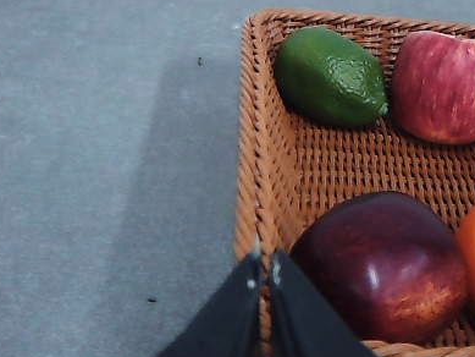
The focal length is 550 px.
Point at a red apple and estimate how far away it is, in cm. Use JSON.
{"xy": [448, 80], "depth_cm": 33.0}
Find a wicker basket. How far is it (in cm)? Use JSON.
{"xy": [299, 166], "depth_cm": 33.2}
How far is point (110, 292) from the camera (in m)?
0.259
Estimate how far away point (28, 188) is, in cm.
31.2
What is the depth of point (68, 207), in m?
0.304
